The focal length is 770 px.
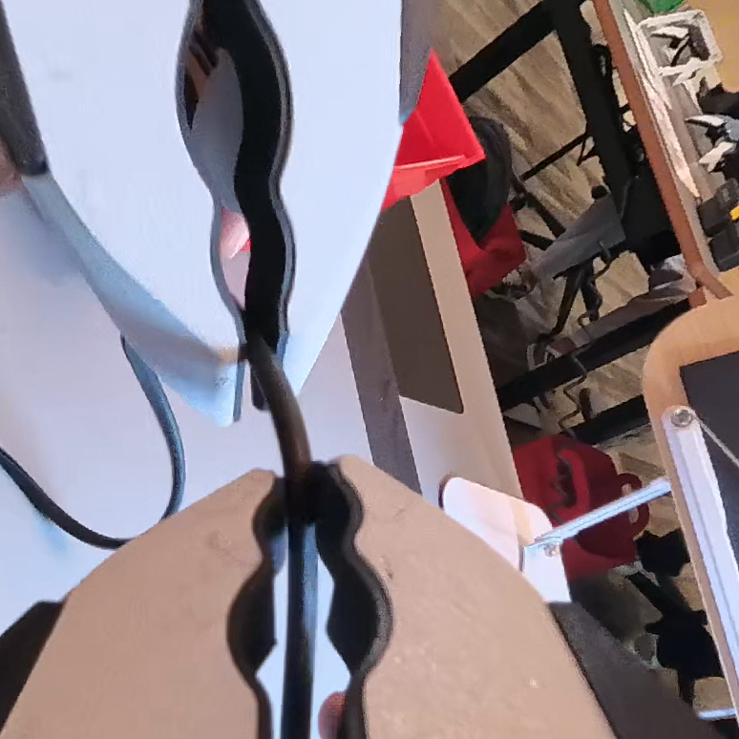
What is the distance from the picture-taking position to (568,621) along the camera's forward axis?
89 millimetres

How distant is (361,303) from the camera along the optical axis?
1.883 ft

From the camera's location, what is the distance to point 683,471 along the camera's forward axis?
46.7 cm

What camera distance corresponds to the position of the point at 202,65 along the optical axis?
0.371 meters

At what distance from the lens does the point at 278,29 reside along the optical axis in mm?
129

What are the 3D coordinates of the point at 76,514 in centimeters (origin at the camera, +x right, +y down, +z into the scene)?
(-12.4, 6.3, 31.2)

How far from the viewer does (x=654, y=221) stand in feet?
6.093

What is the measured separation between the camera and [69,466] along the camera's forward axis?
32.1 cm

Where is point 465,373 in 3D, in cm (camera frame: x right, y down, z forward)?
(7.8, 1.1, 65.9)

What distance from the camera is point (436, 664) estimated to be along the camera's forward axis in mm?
81

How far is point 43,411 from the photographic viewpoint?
0.325 m
